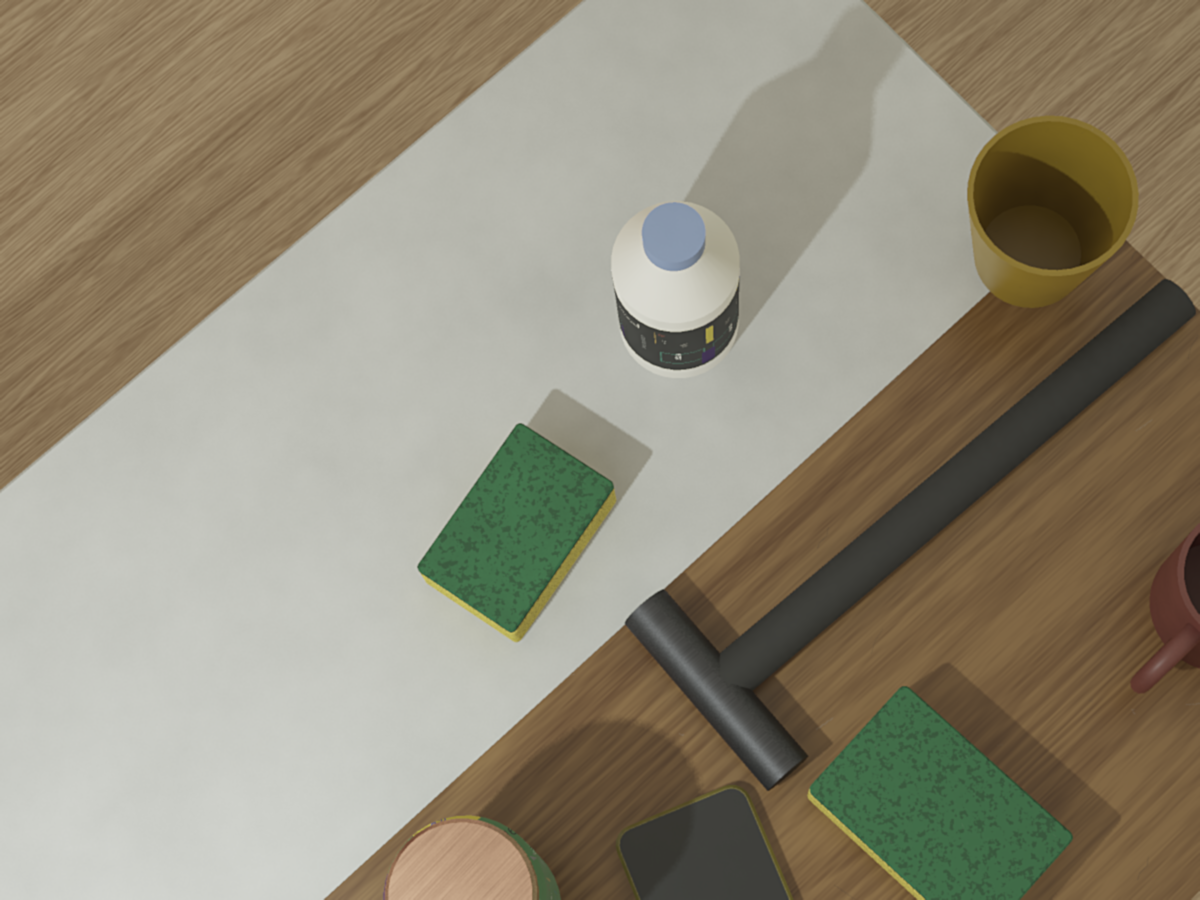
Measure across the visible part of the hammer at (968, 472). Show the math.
Physical size ≈ 32.7 cm
Edges: (695, 706), (1182, 290)
Apparent size = √((1182 - 695)² + (706 - 290)²) = 640 px
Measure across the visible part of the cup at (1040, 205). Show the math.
Physical size ≈ 9.2 cm
Edges: (975, 264), (1114, 141)
Apparent size = √((1114 - 975)² + (264 - 141)²) = 186 px
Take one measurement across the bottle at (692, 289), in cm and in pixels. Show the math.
Physical size ≈ 6.0 cm
Edges: (614, 289), (738, 289)
Apparent size = 738 - 614 = 124 px
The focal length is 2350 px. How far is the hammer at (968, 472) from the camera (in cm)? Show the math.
Distance = focal length · physical size / apparent size = 2350 · 32.7 / 640 = 120.1 cm
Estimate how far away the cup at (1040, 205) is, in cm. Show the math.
Distance = focal length · physical size / apparent size = 2350 · 9.2 / 186 = 116.2 cm
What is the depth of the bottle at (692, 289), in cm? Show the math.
Distance = focal length · physical size / apparent size = 2350 · 6.0 / 124 = 113.7 cm
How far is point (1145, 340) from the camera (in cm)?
119.6
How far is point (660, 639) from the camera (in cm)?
116.9
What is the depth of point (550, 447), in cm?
118.6
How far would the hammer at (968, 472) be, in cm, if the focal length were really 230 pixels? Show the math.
Distance = focal length · physical size / apparent size = 230 · 32.7 / 640 = 11.8 cm
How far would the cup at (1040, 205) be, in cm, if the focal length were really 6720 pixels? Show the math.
Distance = focal length · physical size / apparent size = 6720 · 9.2 / 186 = 332.4 cm
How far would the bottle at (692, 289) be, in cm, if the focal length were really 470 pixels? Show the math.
Distance = focal length · physical size / apparent size = 470 · 6.0 / 124 = 22.7 cm
